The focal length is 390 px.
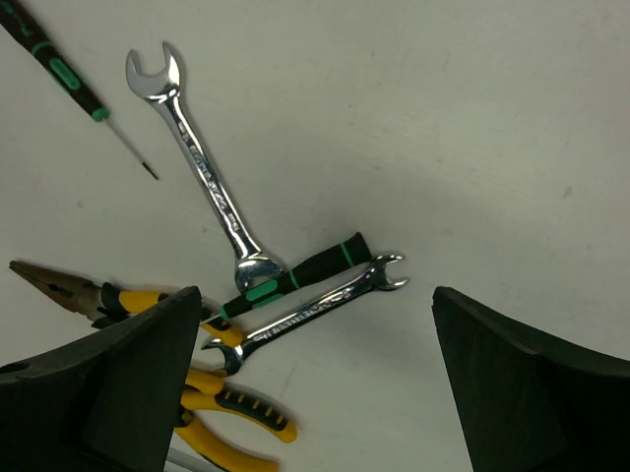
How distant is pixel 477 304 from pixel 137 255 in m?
0.21

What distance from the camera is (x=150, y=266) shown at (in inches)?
9.65

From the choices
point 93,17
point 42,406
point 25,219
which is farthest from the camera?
point 25,219

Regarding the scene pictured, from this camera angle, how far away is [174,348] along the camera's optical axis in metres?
0.12

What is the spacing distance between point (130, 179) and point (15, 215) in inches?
3.21

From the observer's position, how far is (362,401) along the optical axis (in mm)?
254

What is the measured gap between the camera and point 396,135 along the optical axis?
0.22 m

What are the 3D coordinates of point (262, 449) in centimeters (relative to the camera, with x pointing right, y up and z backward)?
(-4.0, -14.5, -26.4)

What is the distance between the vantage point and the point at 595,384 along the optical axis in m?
0.06

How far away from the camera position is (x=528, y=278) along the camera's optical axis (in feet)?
0.77

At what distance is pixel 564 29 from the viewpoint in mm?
209

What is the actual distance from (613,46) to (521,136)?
65mm

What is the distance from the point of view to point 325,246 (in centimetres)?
23.6

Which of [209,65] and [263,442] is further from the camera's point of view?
[263,442]

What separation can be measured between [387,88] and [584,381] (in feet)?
0.62

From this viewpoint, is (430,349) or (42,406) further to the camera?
(430,349)

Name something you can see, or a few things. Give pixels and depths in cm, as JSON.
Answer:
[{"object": "green-handled screwdriver", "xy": [295, 274], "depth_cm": 22.5}, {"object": "short silver wrench", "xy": [307, 309], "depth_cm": 24.0}, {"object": "longer wrench", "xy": [202, 169], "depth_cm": 23.0}]

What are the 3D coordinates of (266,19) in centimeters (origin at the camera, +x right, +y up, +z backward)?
(-3.0, 12.3, -21.6)
